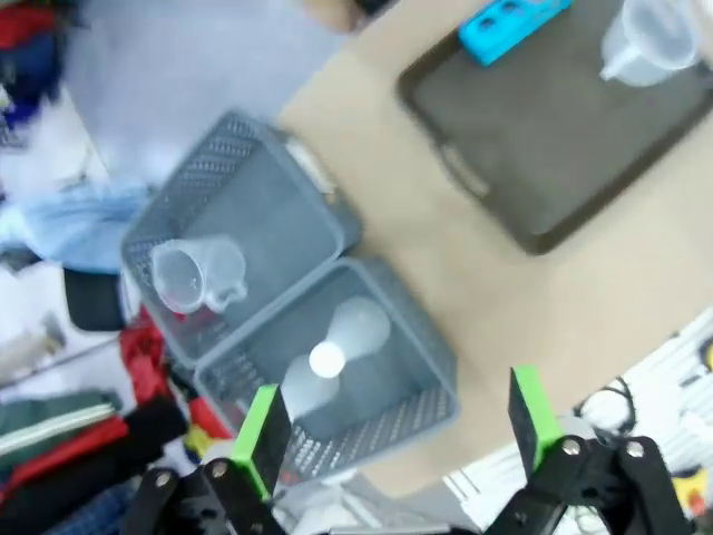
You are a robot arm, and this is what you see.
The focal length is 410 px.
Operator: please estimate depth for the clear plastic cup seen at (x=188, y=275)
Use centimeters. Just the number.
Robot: 57.0
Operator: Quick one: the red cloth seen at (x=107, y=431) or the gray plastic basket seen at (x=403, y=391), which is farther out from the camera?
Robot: red cloth
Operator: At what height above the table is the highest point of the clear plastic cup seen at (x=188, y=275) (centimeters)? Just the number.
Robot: 12.2
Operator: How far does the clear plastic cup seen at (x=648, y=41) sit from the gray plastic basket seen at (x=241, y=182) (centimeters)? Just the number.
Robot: 62.8
